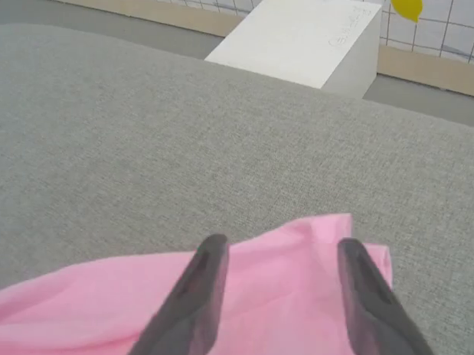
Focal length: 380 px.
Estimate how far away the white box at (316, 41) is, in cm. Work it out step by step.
Actual size: about 24.5 cm
Endpoints: (235, 28), (378, 52)
Size in pixels = sqrt((378 - 235)^2 + (52 - 28)^2) = 145 px
Depth = focal length * actual size / size in pixels = 380 * 24.5 / 145 = 64.2 cm
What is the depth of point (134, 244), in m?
0.17
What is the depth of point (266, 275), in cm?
14.3
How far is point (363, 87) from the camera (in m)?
0.67
